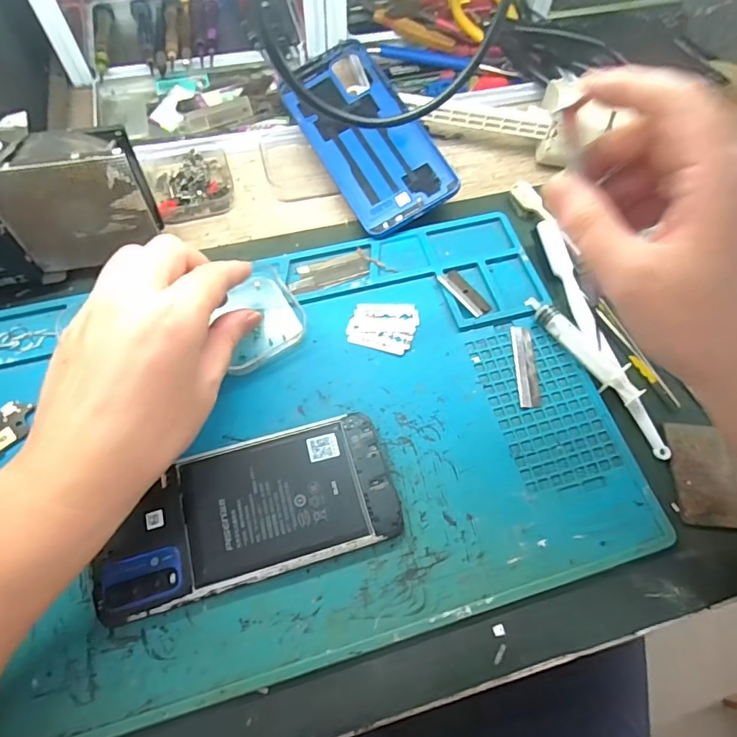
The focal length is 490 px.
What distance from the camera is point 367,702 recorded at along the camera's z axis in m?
0.233

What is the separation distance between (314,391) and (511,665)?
0.180 m

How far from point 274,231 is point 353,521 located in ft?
0.725

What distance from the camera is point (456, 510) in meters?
0.274

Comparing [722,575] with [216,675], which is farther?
[722,575]

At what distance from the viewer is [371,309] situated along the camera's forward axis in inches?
12.90

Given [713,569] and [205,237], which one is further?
[205,237]

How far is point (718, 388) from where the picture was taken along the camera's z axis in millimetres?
195

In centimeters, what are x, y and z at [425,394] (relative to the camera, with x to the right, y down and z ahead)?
(3.6, 1.6, 30.4)

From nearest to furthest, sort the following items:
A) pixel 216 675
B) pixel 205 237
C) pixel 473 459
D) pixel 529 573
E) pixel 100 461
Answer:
pixel 100 461 < pixel 216 675 < pixel 529 573 < pixel 473 459 < pixel 205 237

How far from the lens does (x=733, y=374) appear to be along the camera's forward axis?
0.188 meters

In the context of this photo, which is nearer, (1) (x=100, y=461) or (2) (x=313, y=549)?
(1) (x=100, y=461)

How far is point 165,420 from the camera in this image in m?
0.213

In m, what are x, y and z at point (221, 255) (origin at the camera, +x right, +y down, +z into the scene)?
(-0.105, -0.081, 0.346)

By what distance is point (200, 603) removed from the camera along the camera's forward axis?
0.811ft

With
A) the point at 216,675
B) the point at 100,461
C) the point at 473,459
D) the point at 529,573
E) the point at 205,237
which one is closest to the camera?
the point at 100,461

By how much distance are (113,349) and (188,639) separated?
14.8cm

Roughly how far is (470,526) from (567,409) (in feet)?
0.319

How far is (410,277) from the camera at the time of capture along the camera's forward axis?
0.339 m

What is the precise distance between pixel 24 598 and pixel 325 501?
0.441ft

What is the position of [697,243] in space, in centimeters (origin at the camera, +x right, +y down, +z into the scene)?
(12.5, -4.7, 18.4)

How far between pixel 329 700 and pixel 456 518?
0.108m

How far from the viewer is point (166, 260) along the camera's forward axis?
241mm
